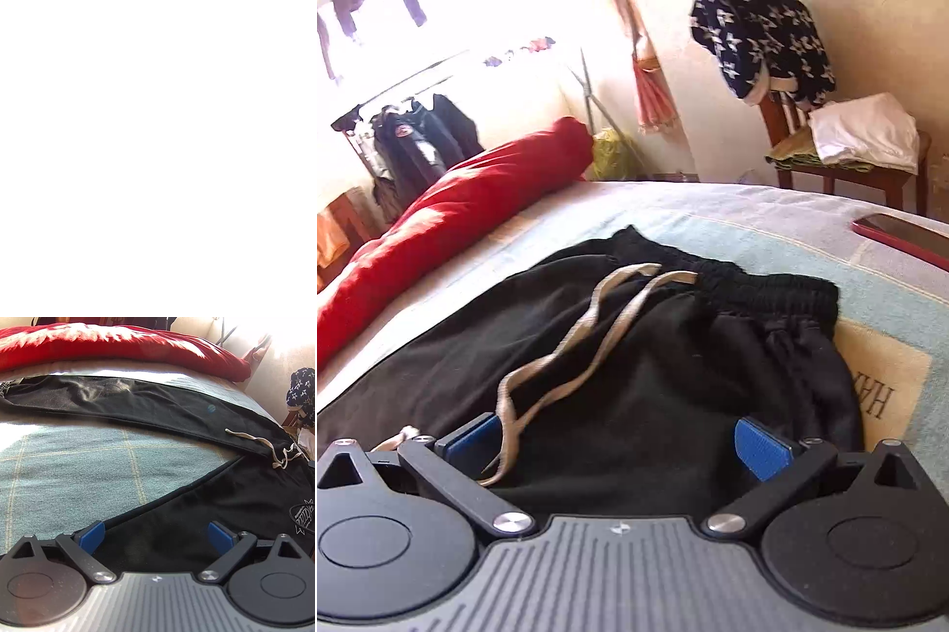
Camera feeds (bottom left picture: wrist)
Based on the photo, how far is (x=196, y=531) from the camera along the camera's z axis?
0.660 ft

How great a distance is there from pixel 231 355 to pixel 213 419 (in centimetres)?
69.7

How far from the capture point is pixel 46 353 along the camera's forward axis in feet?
1.291

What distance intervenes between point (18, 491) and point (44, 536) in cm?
6.8

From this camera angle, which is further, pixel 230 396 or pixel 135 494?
pixel 230 396

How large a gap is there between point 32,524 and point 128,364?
0.569 metres

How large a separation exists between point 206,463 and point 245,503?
0.090m

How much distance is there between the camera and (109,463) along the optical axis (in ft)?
0.757

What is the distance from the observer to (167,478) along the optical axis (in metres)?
0.246

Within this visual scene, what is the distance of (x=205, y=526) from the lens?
0.210 metres

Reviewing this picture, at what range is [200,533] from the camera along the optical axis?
20.1 cm

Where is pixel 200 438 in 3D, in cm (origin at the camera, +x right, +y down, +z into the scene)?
(7.9, -6.7, 32.4)

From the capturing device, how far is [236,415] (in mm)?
476

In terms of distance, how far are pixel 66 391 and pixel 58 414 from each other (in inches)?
3.90

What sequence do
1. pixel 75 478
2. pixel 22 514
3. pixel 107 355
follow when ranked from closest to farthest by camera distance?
1. pixel 22 514
2. pixel 75 478
3. pixel 107 355

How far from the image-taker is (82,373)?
1.332 feet

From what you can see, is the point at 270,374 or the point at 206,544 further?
the point at 270,374

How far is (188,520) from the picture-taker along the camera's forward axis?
0.683 feet

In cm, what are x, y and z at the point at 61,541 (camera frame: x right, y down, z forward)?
(-5.1, 3.5, 8.2)

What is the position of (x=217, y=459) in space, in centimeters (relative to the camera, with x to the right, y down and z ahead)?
(10.5, -2.6, 30.3)

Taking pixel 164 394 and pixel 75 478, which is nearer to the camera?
pixel 75 478

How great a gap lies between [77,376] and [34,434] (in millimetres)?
240

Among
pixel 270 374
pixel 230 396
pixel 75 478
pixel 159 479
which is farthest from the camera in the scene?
pixel 270 374
